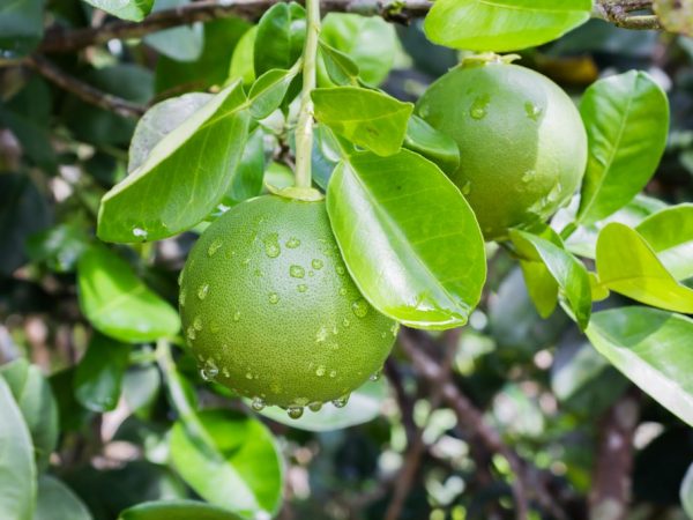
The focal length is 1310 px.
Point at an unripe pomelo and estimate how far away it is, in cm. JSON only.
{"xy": [280, 306], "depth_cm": 63.6}
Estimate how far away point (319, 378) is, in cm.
64.9
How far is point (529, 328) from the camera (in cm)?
121.4
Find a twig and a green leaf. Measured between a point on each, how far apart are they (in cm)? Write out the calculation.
Twig: at (86, 89), depth ≈ 101.7 cm
Green leaf: at (408, 238), depth ≈ 65.9 cm
Difference in the image plane ≈ 26.3 cm
Depth difference = 101.7 - 65.9 = 35.8 cm
Straight-line distance = √(difference in the image plane² + depth difference²) = √(26.3² + 35.8²) = 44.4 cm
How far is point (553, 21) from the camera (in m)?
0.641
